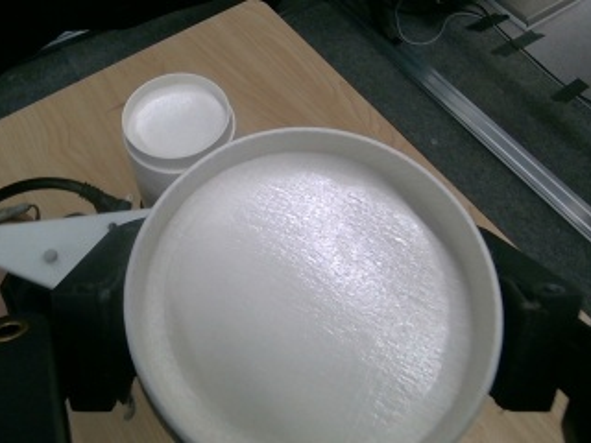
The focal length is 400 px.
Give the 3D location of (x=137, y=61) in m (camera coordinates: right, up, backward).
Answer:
(-0.222, 0.225, -0.546)

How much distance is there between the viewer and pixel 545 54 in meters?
1.514

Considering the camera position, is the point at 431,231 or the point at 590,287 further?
the point at 590,287

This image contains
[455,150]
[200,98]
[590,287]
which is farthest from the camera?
[455,150]

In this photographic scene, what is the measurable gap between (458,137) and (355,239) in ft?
4.571

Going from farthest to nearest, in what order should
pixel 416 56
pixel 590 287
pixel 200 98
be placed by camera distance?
pixel 416 56
pixel 590 287
pixel 200 98

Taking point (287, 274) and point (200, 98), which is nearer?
point (287, 274)

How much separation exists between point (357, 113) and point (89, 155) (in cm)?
34.6

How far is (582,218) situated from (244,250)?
144.0 centimetres

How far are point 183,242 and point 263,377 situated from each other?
1.18 inches

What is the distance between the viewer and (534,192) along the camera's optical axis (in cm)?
128.1

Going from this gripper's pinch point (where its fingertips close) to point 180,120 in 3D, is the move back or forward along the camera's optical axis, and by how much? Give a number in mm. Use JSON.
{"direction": "forward", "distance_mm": 103}

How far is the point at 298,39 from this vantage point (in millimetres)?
582

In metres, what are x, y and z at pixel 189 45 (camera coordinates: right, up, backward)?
(-0.153, 0.254, -0.565)

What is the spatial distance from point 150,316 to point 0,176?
1.689 ft

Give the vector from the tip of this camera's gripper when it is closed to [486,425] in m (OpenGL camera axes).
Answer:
(0.180, -0.186, -0.281)

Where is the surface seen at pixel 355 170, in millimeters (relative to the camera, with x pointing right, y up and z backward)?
(13, 11, -88)

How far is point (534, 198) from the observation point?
1274 millimetres

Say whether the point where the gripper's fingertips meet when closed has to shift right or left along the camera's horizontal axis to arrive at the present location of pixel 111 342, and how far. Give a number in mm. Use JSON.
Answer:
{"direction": "left", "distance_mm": 32}

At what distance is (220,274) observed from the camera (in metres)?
0.077

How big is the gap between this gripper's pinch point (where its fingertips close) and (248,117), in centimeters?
43.4

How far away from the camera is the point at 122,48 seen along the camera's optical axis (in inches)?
51.83

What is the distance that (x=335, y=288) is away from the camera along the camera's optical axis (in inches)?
3.10

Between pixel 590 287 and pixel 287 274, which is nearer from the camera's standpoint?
pixel 287 274

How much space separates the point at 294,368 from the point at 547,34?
1877 mm

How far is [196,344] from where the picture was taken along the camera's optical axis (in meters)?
0.072

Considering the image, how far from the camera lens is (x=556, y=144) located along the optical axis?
4.442 feet
